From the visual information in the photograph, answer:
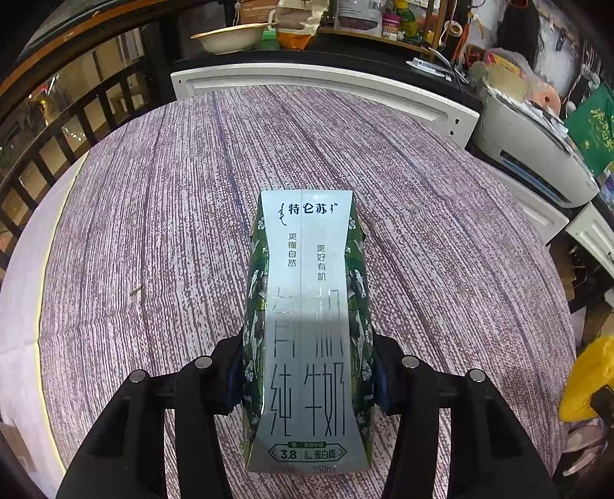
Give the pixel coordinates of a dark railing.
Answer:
(58, 134)

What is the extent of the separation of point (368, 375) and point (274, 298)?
0.044 metres

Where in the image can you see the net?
(587, 384)

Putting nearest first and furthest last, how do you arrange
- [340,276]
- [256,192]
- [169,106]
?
1. [340,276]
2. [256,192]
3. [169,106]

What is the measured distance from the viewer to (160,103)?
82.4 centimetres

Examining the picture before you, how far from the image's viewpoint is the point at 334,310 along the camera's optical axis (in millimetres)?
80

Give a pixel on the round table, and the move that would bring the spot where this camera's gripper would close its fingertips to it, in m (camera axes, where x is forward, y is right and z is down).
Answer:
(154, 230), offset (0.026, -0.121, -0.056)

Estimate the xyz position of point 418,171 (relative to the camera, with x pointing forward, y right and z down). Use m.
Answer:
(0.199, 0.106, -0.083)

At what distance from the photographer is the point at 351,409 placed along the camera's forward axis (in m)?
0.066

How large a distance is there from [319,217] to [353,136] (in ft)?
0.566

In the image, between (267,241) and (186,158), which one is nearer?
(267,241)

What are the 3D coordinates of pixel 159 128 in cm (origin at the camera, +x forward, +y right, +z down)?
(24.2, -20.6, -17.9)

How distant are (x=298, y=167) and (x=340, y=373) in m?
0.168

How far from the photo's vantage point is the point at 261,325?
7.8cm

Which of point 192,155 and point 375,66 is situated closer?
point 192,155

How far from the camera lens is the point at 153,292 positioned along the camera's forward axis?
13.2 centimetres

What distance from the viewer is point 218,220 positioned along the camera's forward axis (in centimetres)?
16.2

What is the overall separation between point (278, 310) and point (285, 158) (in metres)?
0.161

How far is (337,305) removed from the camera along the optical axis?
0.081m

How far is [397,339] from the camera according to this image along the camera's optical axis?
0.406 feet
